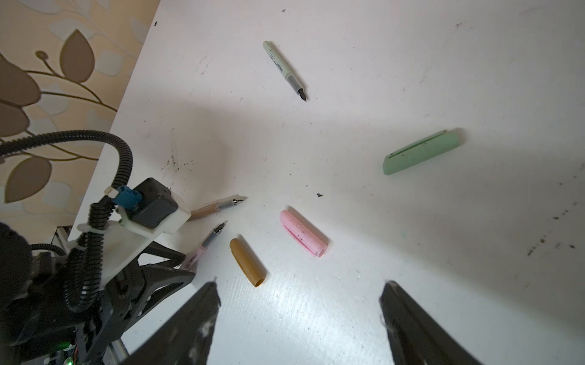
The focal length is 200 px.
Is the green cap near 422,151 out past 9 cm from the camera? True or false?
true
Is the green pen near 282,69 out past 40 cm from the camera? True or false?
false
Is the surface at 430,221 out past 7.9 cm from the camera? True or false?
true
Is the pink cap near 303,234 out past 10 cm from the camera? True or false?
true
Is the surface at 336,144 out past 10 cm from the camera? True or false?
true
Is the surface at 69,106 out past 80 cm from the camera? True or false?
false
